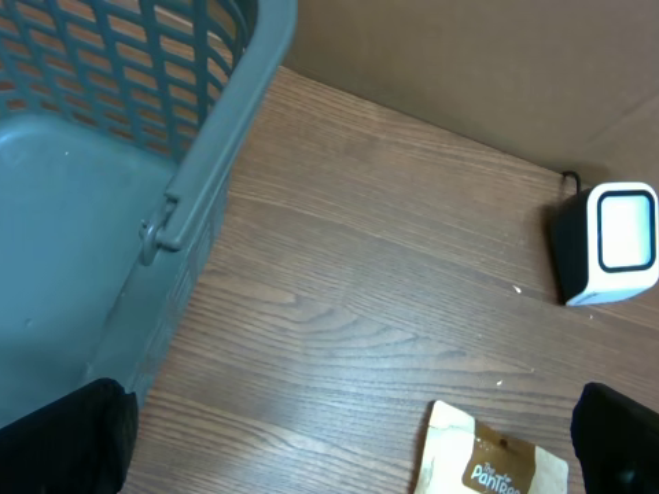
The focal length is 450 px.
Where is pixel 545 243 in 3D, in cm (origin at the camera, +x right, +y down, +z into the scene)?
(25.8, -0.4, 52.2)

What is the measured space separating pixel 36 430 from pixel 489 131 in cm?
55.2

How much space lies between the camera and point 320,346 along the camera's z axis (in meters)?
0.44

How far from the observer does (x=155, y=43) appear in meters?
0.30

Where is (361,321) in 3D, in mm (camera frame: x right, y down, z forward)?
(33, 77, 456)

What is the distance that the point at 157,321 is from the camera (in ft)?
0.58

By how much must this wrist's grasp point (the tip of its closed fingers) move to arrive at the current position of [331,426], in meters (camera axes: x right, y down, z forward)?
(0.000, 0.135, 0.325)

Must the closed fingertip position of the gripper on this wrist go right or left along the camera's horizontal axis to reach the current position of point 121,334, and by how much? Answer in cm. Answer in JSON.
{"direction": "left", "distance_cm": 8.2}

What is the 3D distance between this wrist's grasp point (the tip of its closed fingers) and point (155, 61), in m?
0.31

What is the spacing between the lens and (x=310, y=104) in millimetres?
524

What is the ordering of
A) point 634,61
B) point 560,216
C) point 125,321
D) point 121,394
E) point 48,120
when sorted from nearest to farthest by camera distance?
point 121,394 → point 125,321 → point 634,61 → point 48,120 → point 560,216

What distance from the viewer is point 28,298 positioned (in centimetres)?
40.2

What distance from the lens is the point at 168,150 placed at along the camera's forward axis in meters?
0.43

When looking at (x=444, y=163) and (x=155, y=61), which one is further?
(x=444, y=163)

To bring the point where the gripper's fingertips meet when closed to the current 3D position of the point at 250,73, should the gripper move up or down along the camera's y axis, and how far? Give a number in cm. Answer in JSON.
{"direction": "up", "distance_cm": 11.0}

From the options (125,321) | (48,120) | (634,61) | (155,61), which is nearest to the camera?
(125,321)

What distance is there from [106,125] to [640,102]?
52.1 centimetres

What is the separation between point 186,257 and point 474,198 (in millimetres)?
417

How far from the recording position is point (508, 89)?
472mm

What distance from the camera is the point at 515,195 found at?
0.54 meters

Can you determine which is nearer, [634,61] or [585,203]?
[634,61]

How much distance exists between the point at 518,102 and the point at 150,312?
45.4cm

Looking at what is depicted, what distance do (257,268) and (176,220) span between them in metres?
0.29

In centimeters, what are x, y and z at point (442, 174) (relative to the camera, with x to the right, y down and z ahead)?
(13.5, -8.6, 52.6)

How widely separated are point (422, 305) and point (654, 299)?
302mm

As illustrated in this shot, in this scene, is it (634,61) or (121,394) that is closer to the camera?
(121,394)

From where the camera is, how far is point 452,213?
513mm
